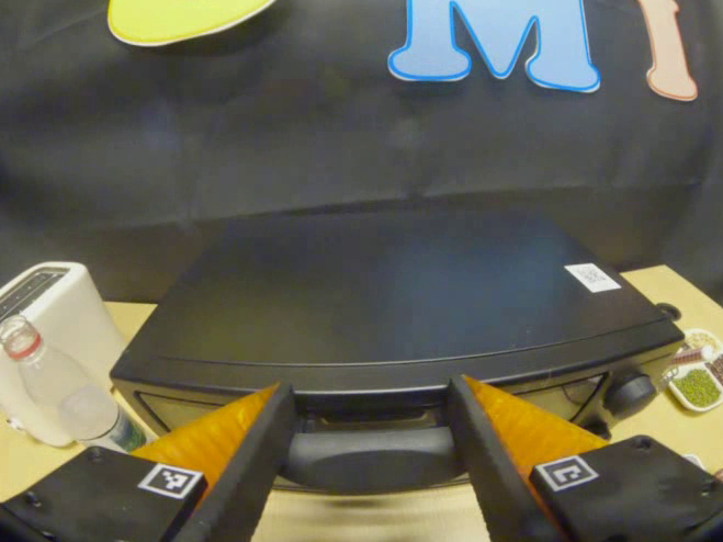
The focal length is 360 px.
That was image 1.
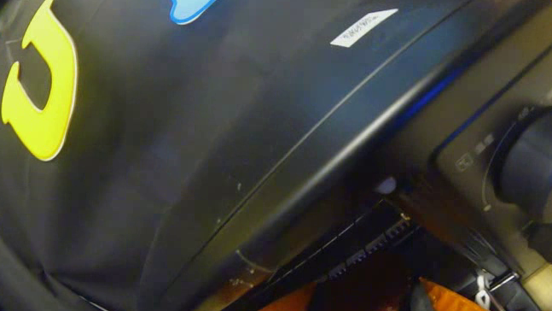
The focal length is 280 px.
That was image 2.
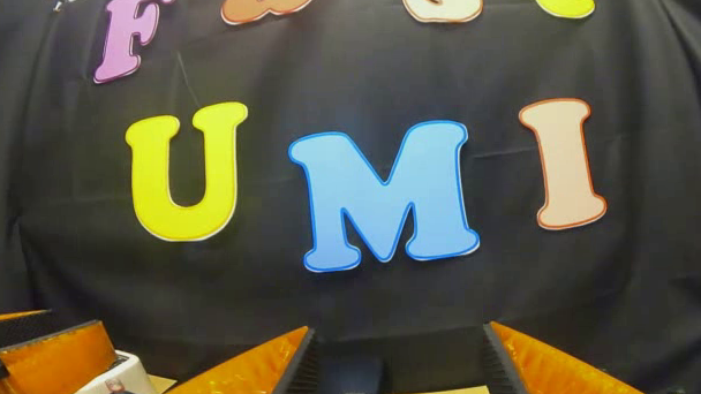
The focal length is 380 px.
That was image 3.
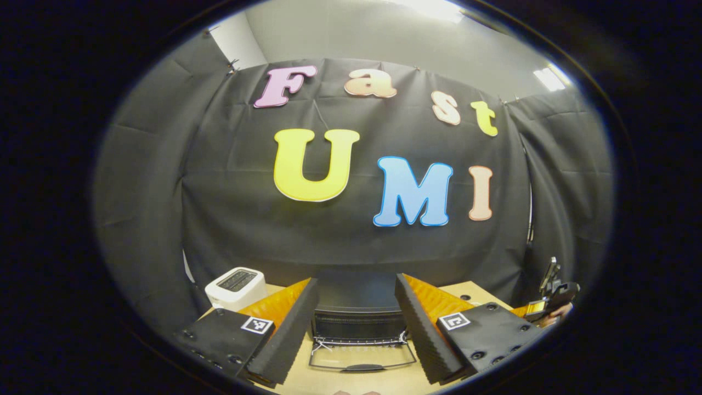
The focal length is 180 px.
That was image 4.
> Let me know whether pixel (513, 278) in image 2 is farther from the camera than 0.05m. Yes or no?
yes
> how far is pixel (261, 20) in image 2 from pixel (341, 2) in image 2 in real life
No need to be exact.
Straight line: 0.11m.
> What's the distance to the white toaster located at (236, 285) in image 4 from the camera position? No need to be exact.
Estimated at 0.41m.
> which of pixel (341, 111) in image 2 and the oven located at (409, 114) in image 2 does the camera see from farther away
Pixel (341, 111) in image 2, it's more distant.
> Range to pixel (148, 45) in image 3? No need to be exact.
It's about 0.78m away.
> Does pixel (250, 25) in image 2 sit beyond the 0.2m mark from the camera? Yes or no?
yes
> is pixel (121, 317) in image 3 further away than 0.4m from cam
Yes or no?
yes
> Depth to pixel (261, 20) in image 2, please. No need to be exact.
Around 0.35m.
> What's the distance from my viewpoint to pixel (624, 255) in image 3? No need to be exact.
Around 0.64m.
